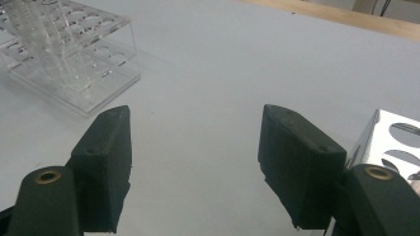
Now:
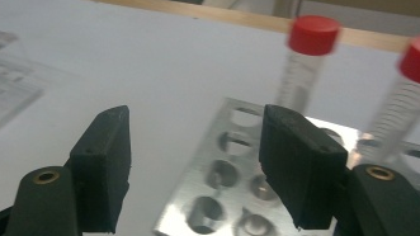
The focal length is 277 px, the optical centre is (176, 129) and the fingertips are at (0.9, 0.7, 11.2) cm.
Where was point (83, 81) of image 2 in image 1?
[178, 70]
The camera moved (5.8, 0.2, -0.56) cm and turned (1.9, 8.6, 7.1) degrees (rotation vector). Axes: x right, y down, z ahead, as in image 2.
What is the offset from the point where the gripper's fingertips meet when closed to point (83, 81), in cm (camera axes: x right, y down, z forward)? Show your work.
Same point in image 1: (178, 70)
Lens distortion: small
Without the rotation = (178, 70) rotated by (-1.9, -8.6, -7.1) degrees = (130, 82)
Parallax in x = 130 - 83 = 47 px
Pixels from centre = 130 - 176 = -46 px
Depth = (focal length * move right - pixels from centre * move ahead) / parallax = (277 * 5.8 - (-46) * (-0.56)) / 47 = (1606.6 - 25.76) / 47 = 1580.84 / 47 = 33.6 cm
Right of the camera = (x - centre x) * depth / focal length = (83 - 176) * 33.6 / 277 = -11.3 cm
Down from the camera = (y - centre y) * depth / focal length = (81 - 129) * 33.6 / 277 = -5.8 cm
From the fingertips = (right, down, depth) - fingertips = (-11.3, -5.8, 33.6) - (0.9, 0.7, 11.2) = (-12.2, -6.5, 22.4) cm
Would the fingertips close on that exact spot? no
